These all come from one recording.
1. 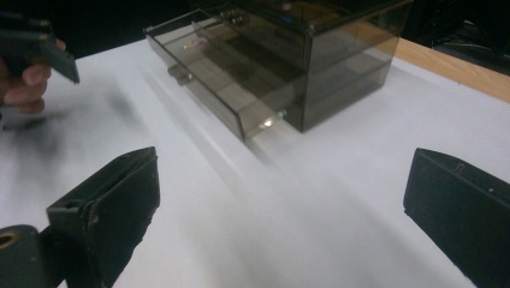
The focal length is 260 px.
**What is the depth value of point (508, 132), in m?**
0.254 m

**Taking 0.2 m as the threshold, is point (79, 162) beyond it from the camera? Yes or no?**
Yes

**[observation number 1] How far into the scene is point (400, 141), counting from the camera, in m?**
0.257 m

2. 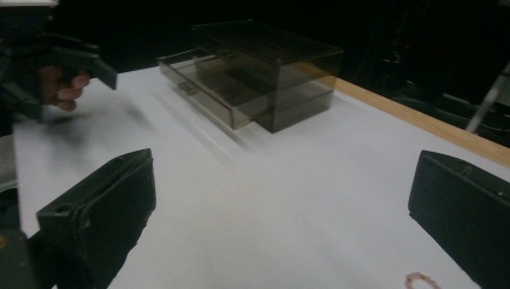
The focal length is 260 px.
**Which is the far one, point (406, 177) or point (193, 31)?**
Point (193, 31)

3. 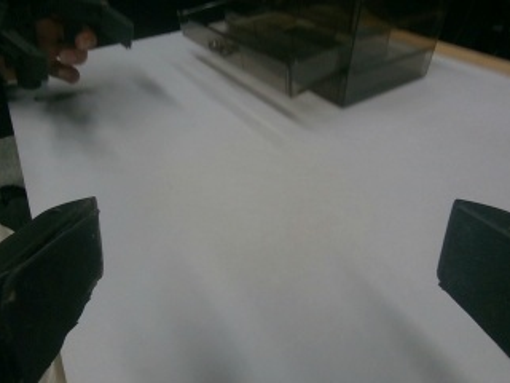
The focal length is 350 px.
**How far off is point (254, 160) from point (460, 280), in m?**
0.224 m

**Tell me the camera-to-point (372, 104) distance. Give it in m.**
0.369 m

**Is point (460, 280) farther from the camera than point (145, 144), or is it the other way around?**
Point (145, 144)

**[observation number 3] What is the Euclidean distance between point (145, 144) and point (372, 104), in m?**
0.235 m

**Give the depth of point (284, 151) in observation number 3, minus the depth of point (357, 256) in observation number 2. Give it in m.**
0.074 m

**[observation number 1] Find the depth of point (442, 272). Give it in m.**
0.174 m

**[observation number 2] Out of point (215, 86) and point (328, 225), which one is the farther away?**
Point (215, 86)

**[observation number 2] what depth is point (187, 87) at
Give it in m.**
0.394 m

